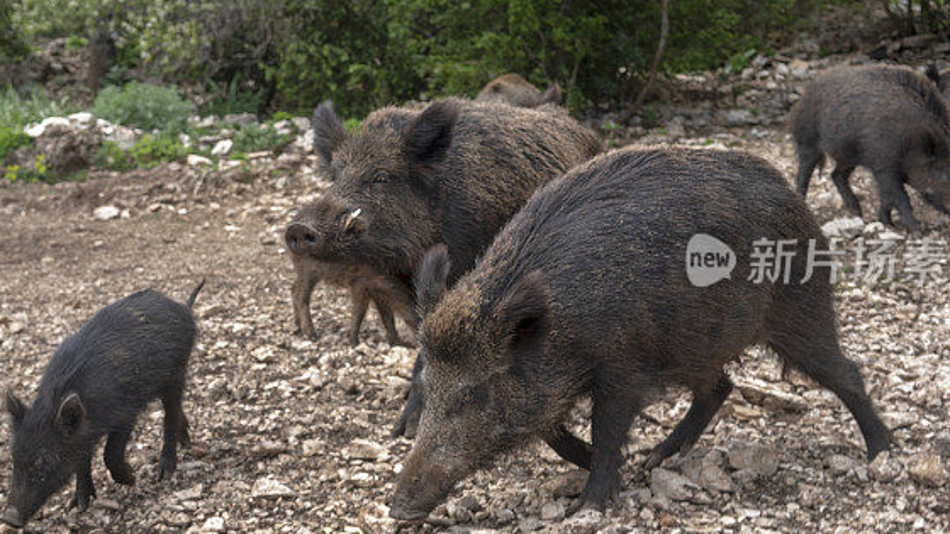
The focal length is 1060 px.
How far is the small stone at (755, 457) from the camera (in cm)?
404.7
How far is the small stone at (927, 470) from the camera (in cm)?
380.9
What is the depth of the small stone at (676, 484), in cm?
393.2
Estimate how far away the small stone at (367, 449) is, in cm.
459.0
